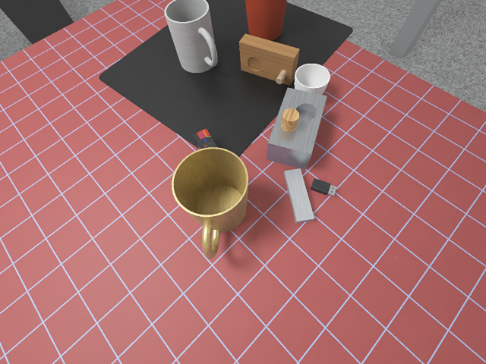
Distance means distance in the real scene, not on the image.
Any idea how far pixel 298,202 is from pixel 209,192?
12cm.
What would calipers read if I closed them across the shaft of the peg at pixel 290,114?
2cm.
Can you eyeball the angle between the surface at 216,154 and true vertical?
2°.
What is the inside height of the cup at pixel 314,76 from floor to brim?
4cm.
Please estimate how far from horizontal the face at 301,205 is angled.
0°.
